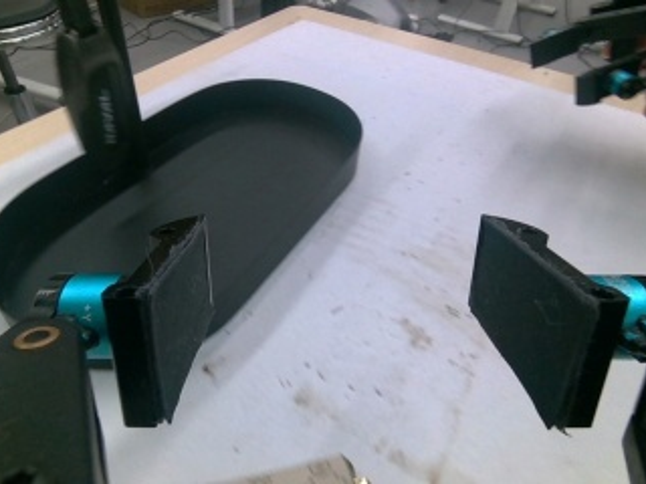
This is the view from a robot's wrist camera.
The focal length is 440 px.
For this image, determine the depth of the post at (103, 91). Use centimetres. Leave out the unit.
Answer: 25.8
What distance is there between the point at (384, 152) and the post at (103, 91) in centimetres? Leave out the unit.
Answer: 23.9
Tell me how far into the scene the point at (235, 109) sits, measured from the camera. Use centimetres. Leave out the unit.
Answer: 40.2
